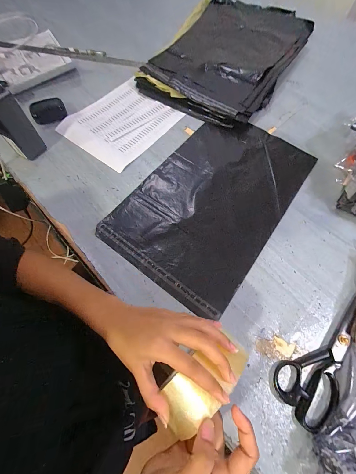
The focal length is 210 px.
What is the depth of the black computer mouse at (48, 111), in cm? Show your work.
Endpoints: (31, 116), (65, 107)
Real span ≈ 8.5 cm
Span in pixels = √((65 − 31)² + (116 − 107)²) = 35 px
Distance from the camera = focal length × real span ÷ span in pixels = 210 × 8.5 ÷ 35 = 51.0 cm
